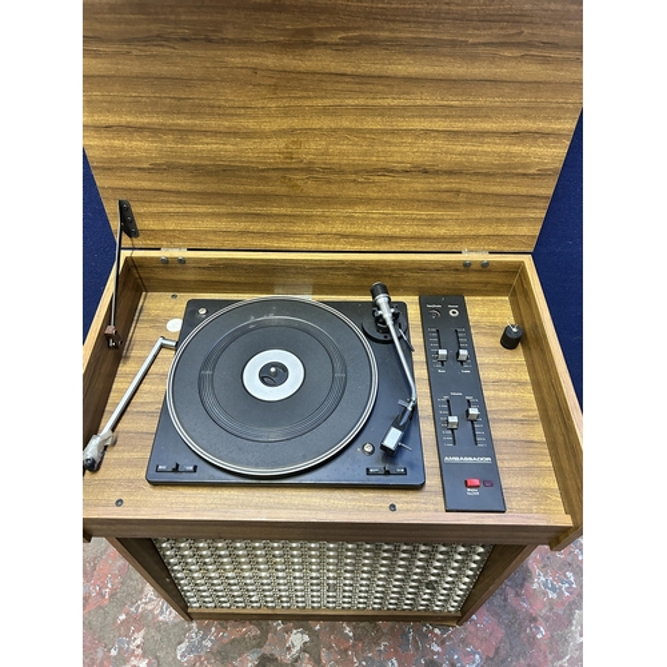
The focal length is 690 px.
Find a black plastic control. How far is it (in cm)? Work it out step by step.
Location: (459, 410)
Endpoints: (440, 295), (478, 511)
Size in the image = √((478 - 440)² + (511 - 295)²) = 219 px
Real size ≈ 29.6 cm
Depth = focal length · real size / size in the image = 690 · 29.6 / 219 = 93.3 cm
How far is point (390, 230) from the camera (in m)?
1.021
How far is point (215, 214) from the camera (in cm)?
100.9
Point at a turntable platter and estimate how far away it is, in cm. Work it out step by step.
Location: (271, 384)
Endpoints: (167, 406), (375, 363)
Size in the image = √((375 - 167)² + (406 - 363)²) = 212 px
Real size ≈ 29.0 cm
Depth = focal length · real size / size in the image = 690 · 29.0 / 212 = 94.4 cm
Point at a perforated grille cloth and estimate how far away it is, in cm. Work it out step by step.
Location: (324, 574)
Endpoints: (170, 571), (476, 576)
Size in the image = √((476 - 170)² + (576 - 571)²) = 306 px
Real size ≈ 48.3 cm
Depth = focal length · real size / size in the image = 690 · 48.3 / 306 = 108.9 cm
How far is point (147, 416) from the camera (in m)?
0.944
